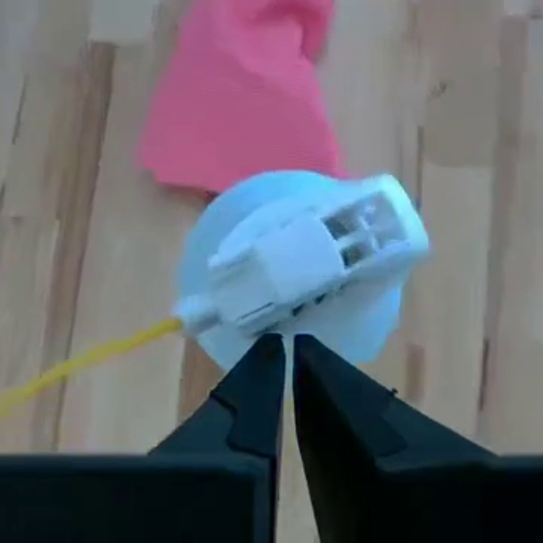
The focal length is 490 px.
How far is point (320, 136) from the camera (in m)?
0.274
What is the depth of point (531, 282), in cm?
28.7
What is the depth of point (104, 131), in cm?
30.6
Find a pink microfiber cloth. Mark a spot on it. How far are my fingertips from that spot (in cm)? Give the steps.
Where the fingertips would meet: at (290, 361), depth ≈ 11.0 cm
Pink microfiber cloth: at (239, 125), depth ≈ 27.6 cm
Forward = object depth − fingertip depth = 27.6 − 11.0 = 16.6 cm
Right of the fingertips ≈ -1.3 cm
Down from the fingertips ≈ -10.3 cm
Distance = √(forward² + right² + down²) = √(16.6² + (-1.3)² + (-10.3)²) = 19.6 cm
